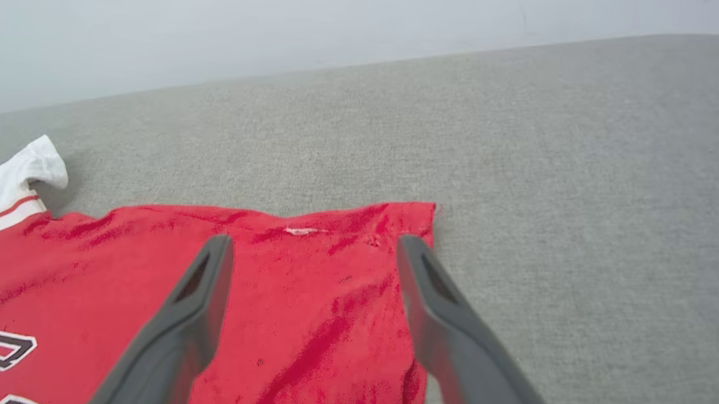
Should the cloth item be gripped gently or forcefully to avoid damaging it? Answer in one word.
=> Gently
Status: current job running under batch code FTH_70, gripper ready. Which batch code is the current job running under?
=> The current job is running under batch code FTH_70.
Checking: how far is the point at 639,401 from my camera right now? Use centimeters.
=> Approx. 18.0cm.
Need to know how much deeper the point at 658,67 is than the point at 313,264. Use centimeters.
=> Approx. 12.5cm.
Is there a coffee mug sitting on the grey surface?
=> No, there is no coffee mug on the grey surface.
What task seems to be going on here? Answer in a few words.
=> Handling or folding a garment
Tell me how far into the scene the garment located at 295,321 sits, measured from the camera. Use centimeters.
=> Approx. 21.3cm.
